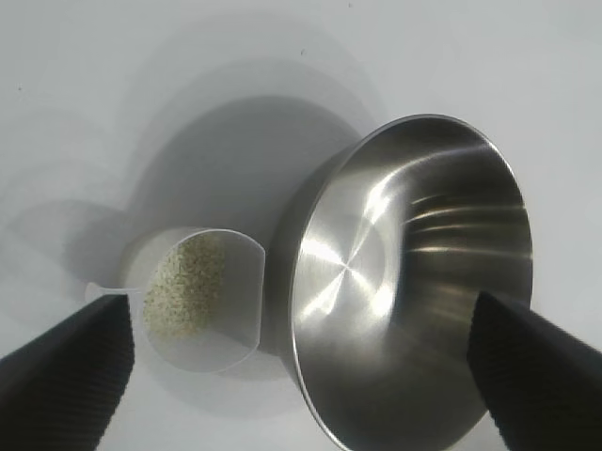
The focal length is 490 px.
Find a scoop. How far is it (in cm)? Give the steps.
Position in the image: (218, 347)
Opposite edges: (86, 292), (260, 304)
Apparent size = sqrt((260 - 86)**2 + (304 - 292)**2) = 174 px
True size ~ 10.2 cm
Depth = focal length * true size / apparent size = 490 * 10.2 / 174 = 28.7 cm
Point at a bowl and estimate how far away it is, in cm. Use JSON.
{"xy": [410, 223], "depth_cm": 38.5}
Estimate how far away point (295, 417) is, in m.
0.38
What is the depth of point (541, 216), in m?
0.54
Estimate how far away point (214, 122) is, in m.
0.33
